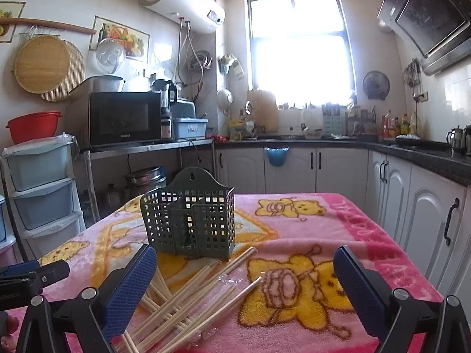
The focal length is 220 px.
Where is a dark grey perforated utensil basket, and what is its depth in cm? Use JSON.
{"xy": [187, 216], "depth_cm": 38.7}
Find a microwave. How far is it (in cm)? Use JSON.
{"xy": [99, 119], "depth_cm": 79.5}
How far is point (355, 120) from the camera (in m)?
1.805
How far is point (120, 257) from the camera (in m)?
0.380
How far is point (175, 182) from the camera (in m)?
0.444
